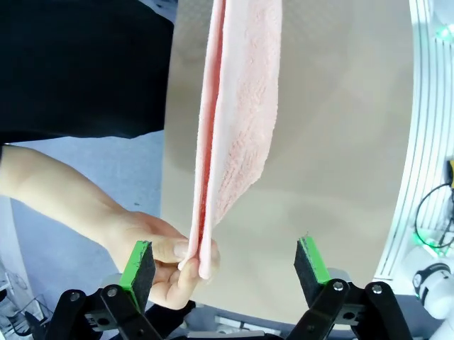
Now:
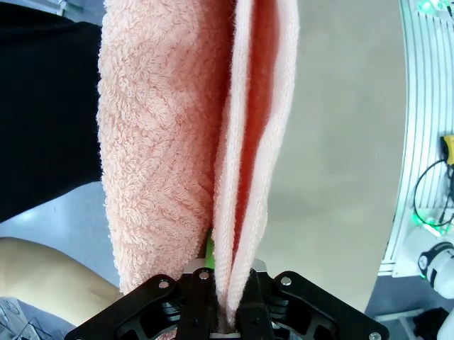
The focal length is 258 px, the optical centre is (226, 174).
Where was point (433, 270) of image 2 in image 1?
[425, 288]
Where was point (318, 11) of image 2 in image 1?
[334, 34]
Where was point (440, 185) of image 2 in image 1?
[444, 209]
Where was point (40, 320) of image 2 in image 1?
[47, 298]
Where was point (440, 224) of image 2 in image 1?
[439, 246]
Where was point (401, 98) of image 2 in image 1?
[405, 119]
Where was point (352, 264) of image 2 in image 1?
[346, 271]
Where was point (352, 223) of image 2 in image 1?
[349, 231]
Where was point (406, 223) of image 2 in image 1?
[406, 241]
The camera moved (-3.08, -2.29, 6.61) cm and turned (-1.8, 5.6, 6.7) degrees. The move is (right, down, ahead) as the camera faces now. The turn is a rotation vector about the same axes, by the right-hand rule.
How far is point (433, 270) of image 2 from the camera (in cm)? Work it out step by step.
Match in image 1: (425, 288)
Lens distortion: too large to triangulate
Depth by eye: about 47.5 cm
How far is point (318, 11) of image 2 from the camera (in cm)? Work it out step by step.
Match in image 1: (334, 34)
Lens distortion: too large to triangulate
Depth by eye: about 43.3 cm
